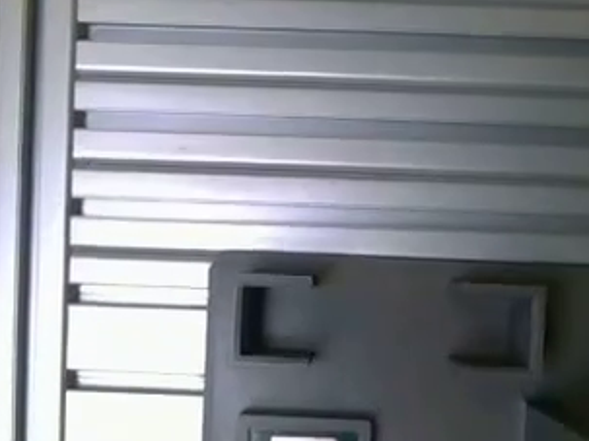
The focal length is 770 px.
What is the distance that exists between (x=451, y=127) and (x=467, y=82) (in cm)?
2.1

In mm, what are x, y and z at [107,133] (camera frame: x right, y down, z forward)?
(-84, -39, 357)

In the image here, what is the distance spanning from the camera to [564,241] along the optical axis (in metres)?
0.34

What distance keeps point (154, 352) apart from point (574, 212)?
20.0 centimetres

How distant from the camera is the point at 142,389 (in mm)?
349

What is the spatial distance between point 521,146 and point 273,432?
169 mm

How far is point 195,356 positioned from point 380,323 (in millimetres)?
85

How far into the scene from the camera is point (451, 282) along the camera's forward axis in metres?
0.34

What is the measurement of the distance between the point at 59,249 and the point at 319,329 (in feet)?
0.41

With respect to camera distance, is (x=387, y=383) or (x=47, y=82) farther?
(x=47, y=82)

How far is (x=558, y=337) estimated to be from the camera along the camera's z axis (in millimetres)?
335

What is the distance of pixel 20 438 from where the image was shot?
0.35 m

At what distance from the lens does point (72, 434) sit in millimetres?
348

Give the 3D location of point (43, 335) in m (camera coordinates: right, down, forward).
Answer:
(-0.115, 0.053, 0.351)

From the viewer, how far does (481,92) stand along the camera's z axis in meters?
0.35

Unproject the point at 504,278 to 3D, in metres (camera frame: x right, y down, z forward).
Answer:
(0.093, 0.026, 0.338)

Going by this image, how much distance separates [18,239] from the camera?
13.91 inches

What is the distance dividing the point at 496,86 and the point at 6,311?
244 millimetres

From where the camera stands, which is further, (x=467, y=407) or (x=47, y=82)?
(x=47, y=82)

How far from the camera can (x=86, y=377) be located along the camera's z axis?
35.2 cm
